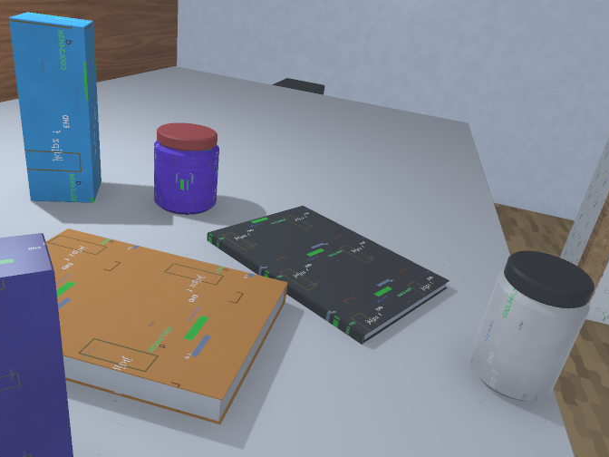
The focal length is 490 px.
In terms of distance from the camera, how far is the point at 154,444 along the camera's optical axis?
0.321m

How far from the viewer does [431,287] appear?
52.3 cm

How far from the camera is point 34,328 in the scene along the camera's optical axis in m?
0.215

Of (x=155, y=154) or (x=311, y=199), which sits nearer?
(x=155, y=154)

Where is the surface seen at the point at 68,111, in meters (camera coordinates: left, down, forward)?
(0.269, -0.133, 0.570)

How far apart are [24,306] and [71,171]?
0.437m

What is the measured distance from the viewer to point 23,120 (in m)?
0.564

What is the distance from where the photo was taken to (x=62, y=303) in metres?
0.402

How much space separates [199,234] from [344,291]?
19.8cm

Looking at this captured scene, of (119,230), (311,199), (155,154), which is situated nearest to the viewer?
(119,230)

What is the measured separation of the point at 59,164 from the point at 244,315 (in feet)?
1.094

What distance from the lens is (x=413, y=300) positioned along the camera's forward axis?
19.52 inches

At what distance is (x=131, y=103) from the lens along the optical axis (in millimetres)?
1086

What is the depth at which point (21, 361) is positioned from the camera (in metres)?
0.219

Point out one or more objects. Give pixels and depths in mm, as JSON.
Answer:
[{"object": "box", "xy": [58, 105], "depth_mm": 565}, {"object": "book", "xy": [331, 269], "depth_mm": 530}, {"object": "jar", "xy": [531, 325], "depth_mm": 363}]

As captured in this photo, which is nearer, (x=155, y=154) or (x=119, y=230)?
(x=119, y=230)

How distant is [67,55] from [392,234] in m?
0.441

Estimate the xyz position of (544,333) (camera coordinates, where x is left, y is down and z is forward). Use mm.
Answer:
(-182, 79, 362)
